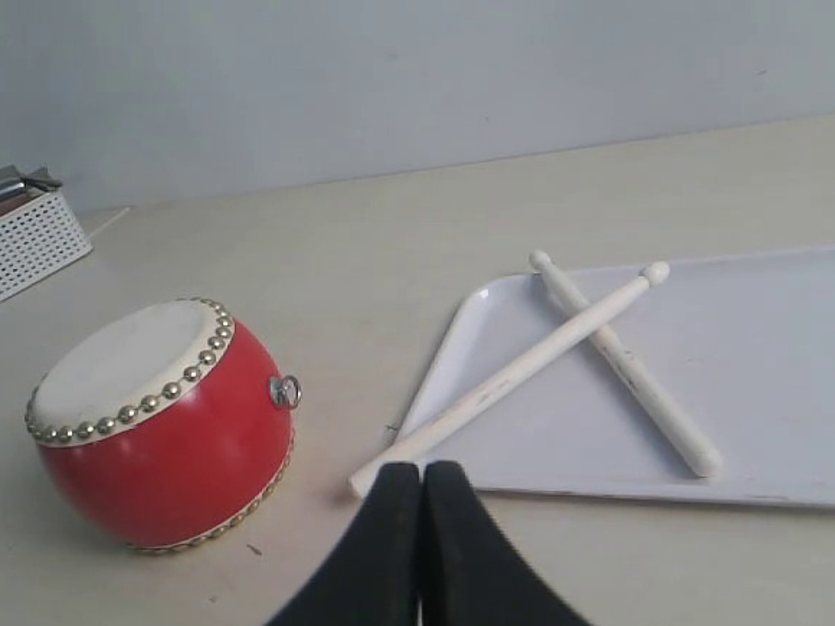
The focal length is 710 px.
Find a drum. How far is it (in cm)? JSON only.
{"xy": [157, 425], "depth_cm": 36.6}
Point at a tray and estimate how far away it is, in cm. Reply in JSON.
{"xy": [762, 341], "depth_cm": 39.1}
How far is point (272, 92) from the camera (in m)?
0.805
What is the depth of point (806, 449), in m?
0.328
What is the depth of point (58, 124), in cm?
100.5
